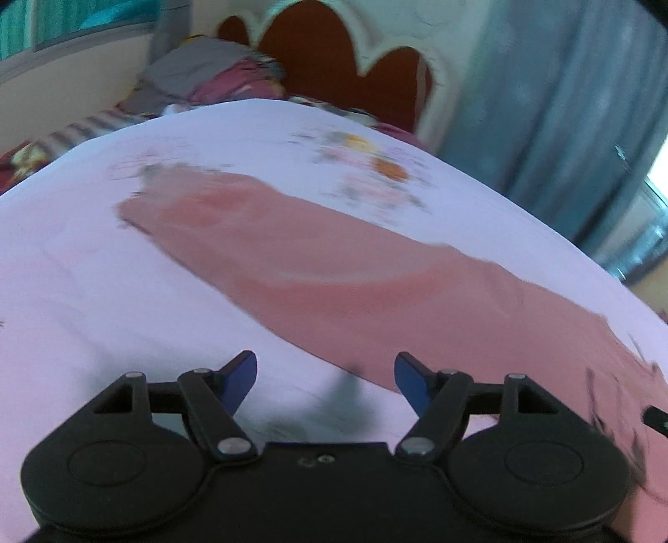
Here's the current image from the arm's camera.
Of the spot at pixel (455, 44) and the spot at pixel (180, 162), which sits deeper in the scene? spot at pixel (455, 44)
Camera-to-spot at pixel (486, 98) range? Report lengths in centimeters. Leave out the unit. 96.0
Depth to the spot at pixel (416, 142), please. Report lengths in centimeters. Leave out the unit. 121.9
Between the spot at pixel (455, 44) and the spot at pixel (506, 141), what's the distance? Report lengths in centimeters. Leave out the unit. 47.7
Is it the case that the spot at pixel (389, 228) lies farther from the camera than the spot at pixel (121, 318)? Return a boolean. True
Is distance camera to the spot at pixel (506, 141) smaller than 60 cm? Return a boolean. False
